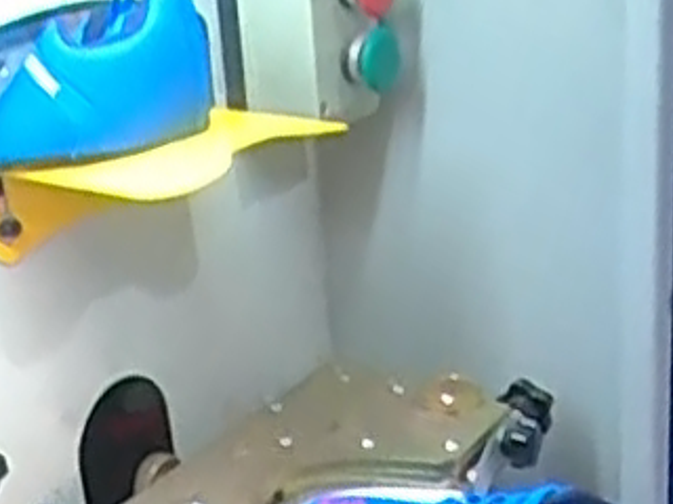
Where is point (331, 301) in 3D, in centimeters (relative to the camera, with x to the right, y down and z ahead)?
(-0.4, 3.8, 94.1)

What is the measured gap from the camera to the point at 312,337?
3.105 ft

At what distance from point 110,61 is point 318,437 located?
0.26 meters

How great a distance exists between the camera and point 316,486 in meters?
0.69

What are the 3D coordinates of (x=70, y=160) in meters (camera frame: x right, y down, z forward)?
(-0.127, -0.044, 0.588)

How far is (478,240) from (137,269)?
27.4 cm

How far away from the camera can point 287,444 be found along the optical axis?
717 millimetres

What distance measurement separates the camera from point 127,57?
0.58 meters

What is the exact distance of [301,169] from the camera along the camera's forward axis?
0.85 metres

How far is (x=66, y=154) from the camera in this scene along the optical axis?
58.7 centimetres

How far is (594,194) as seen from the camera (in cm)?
79.9

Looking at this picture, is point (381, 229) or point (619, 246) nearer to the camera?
point (619, 246)

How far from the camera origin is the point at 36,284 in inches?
25.94

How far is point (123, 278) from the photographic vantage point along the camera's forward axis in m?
0.71

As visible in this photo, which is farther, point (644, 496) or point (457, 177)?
point (644, 496)

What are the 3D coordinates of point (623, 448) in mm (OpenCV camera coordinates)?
(221, 151, 939)

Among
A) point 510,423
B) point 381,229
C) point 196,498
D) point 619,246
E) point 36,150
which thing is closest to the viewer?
point 36,150

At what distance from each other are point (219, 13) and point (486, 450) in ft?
1.04

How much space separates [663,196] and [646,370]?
0.499 feet

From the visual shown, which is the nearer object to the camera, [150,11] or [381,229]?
[150,11]

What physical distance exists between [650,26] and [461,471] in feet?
0.93

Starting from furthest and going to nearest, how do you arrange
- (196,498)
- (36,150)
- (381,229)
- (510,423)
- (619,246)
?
(381,229) > (619,246) > (510,423) > (196,498) > (36,150)

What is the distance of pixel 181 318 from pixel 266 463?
121 mm
